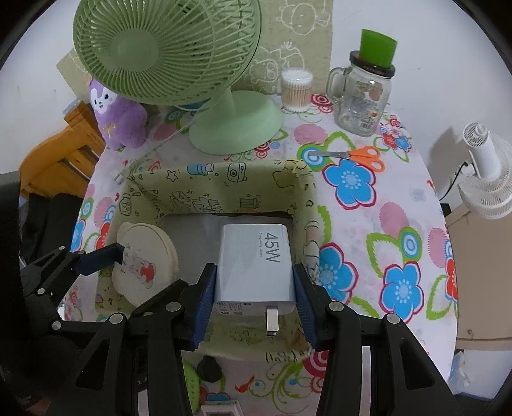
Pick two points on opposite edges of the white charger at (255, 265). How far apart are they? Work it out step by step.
Actual size ≈ 5.9 cm
Edge pixels: (255, 223), (255, 316)
Size in pixels = 316 − 223 = 93 px
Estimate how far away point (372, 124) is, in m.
0.252
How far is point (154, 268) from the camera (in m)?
0.137
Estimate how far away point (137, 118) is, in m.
0.305
